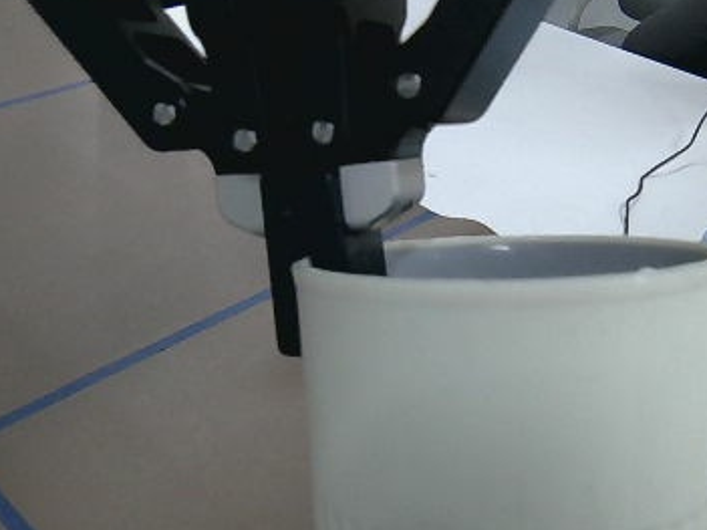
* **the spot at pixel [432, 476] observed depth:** 18.3 centimetres.
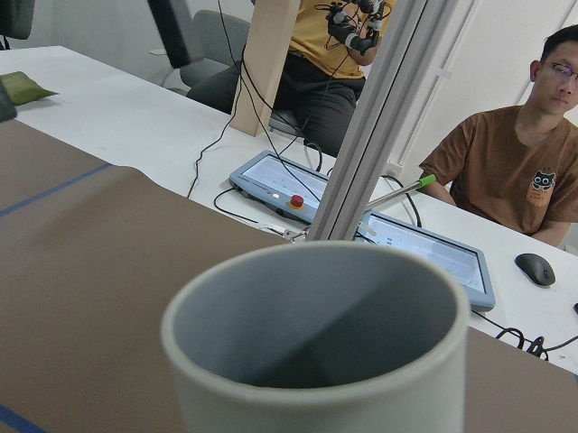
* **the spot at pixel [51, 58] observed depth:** 135.9 centimetres.
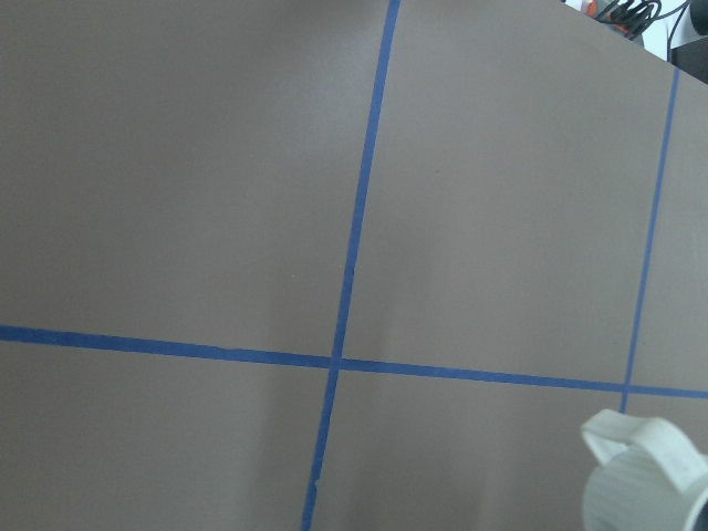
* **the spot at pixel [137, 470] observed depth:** 39.6 centimetres.
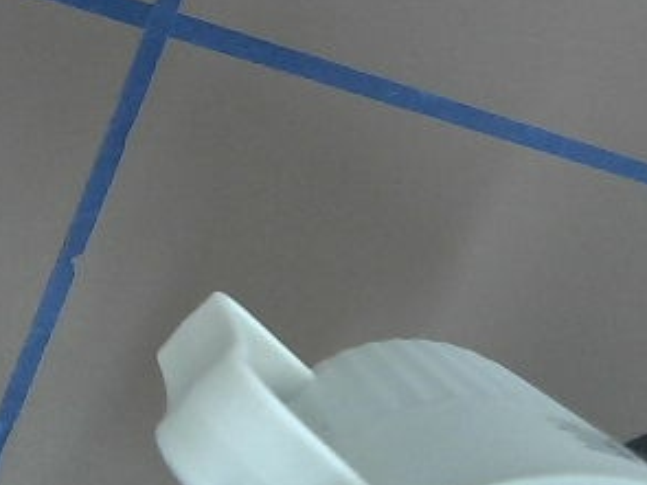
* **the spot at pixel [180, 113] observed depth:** 39.0 centimetres.
